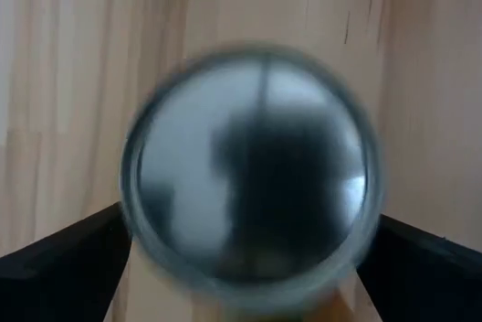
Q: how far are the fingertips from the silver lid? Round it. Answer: ~4 cm
